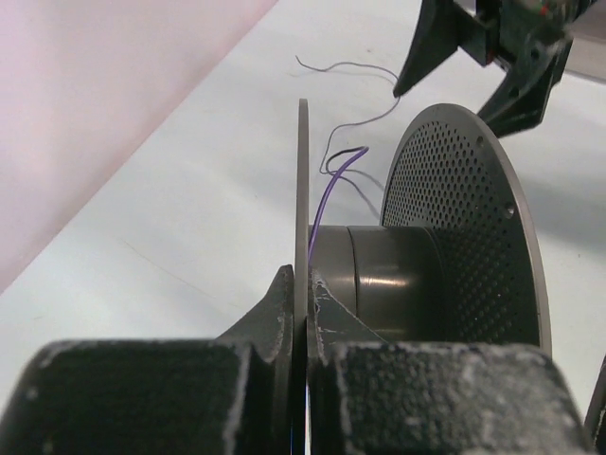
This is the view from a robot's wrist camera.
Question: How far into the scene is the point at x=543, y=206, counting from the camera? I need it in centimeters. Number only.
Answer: 49.1

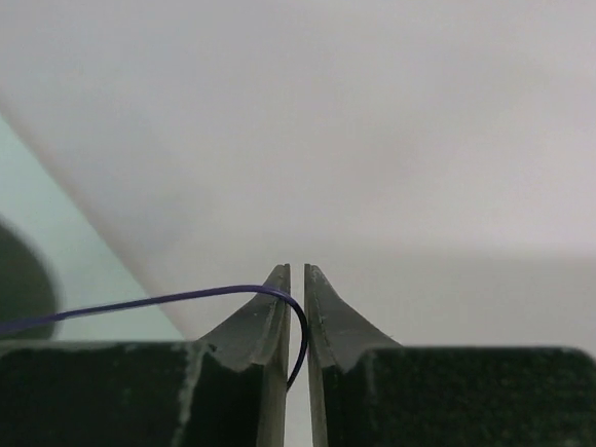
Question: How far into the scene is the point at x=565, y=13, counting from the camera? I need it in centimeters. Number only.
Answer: 41.4

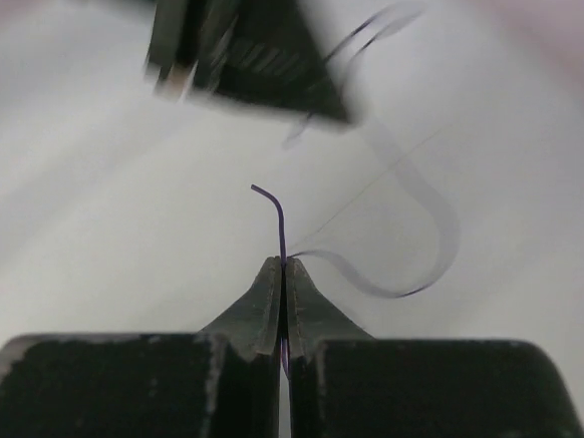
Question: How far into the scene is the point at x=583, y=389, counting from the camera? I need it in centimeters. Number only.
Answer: 30.4

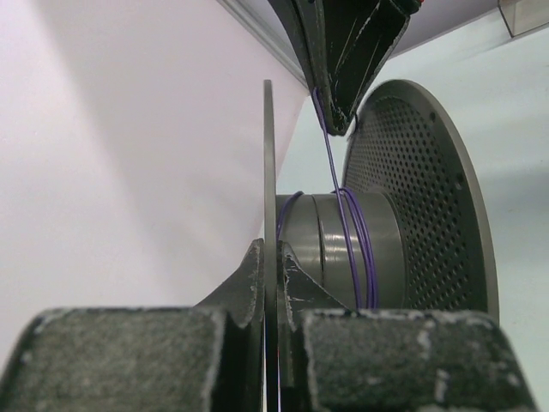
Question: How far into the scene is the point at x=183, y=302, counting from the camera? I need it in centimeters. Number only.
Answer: 64.5

